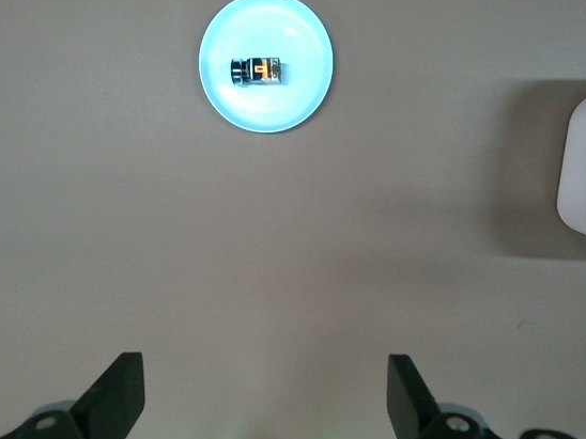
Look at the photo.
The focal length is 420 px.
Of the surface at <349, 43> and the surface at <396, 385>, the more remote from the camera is the surface at <349, 43>.
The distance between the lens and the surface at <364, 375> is 67 cm.
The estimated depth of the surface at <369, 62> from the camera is 58 cm.
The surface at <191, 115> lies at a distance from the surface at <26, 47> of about 26 cm.
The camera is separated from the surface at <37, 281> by 66 cm.
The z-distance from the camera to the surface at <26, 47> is 60 cm.
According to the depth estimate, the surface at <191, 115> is 61 cm from the camera.
